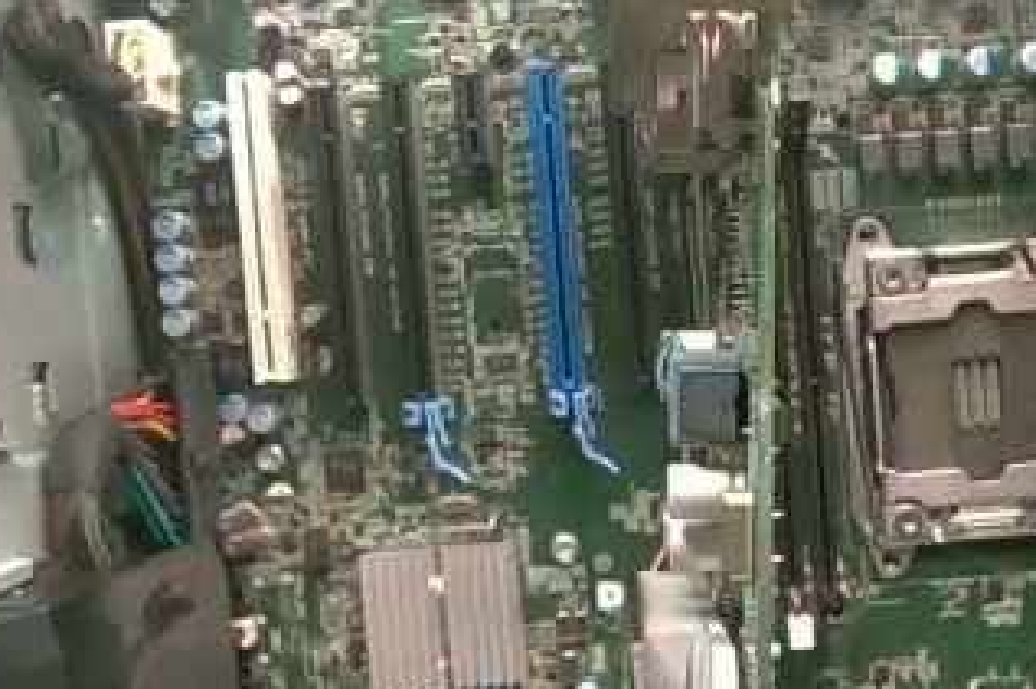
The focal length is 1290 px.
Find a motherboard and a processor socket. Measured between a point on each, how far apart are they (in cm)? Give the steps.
Motherboard: pixel (472, 288), depth ≈ 36.7 cm
Processor socket: pixel (978, 406), depth ≈ 36.6 cm
Offset across the image ≈ 14.8 cm
Depth offset = 36.7 − 36.6 = 0.1 cm
Total distance = √(offset across the image² + depth offset²) = √(14.8² + 0.1²) = 14.8 cm
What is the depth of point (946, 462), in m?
0.37
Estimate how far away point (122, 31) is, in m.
0.34
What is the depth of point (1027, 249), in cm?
36.3
